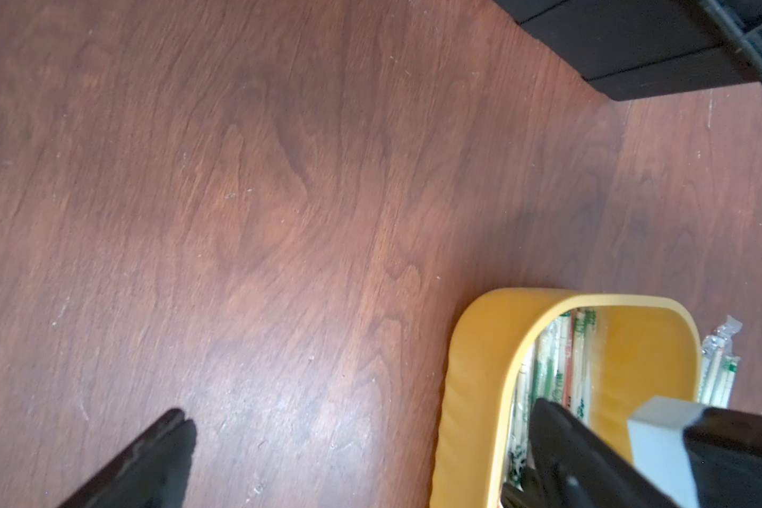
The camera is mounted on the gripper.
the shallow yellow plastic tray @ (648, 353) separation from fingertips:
10 inches
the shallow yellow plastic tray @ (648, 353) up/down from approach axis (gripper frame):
down: 4 inches
